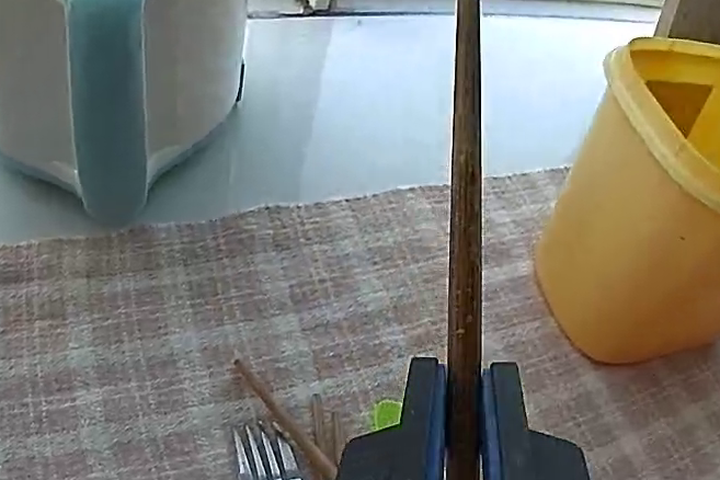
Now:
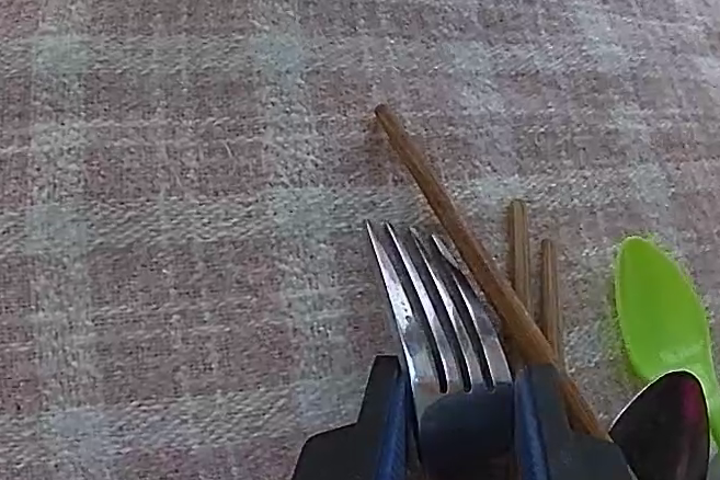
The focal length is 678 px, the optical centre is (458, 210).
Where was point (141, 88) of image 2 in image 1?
[123, 369]
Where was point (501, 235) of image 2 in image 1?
[308, 414]
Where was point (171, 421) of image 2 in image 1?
out of view
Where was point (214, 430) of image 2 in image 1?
out of view
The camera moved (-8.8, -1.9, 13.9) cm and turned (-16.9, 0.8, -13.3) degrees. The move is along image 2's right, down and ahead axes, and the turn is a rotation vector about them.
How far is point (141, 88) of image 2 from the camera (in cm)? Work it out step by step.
Match in image 1: (123, 369)
Lens distortion: too large to triangulate
Depth ≈ 12.9 cm
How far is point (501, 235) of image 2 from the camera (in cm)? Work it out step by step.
Match in image 1: (308, 414)
Lens distortion: too large to triangulate
Depth ≈ 15.4 cm
